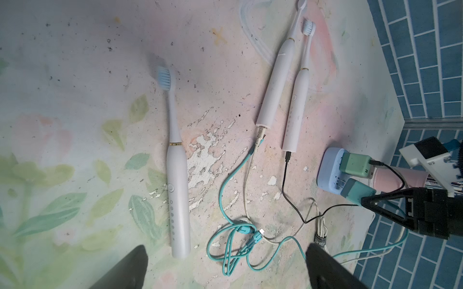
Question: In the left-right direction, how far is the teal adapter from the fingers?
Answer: right 10 inches

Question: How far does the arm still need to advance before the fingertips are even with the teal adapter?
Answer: 7 inches

